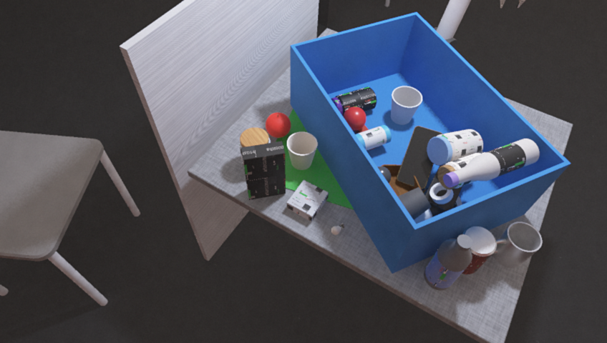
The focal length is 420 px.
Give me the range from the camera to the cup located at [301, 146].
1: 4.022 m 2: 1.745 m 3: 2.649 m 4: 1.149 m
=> 4
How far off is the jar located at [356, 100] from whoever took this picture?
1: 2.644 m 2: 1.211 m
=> 2
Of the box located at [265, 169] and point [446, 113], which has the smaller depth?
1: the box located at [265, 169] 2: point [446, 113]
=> 1
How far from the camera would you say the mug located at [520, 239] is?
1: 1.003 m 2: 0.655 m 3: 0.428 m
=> 1
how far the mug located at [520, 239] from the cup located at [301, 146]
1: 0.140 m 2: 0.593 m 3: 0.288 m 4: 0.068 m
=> 2
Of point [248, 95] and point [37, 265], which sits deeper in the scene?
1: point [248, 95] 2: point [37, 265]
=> 2
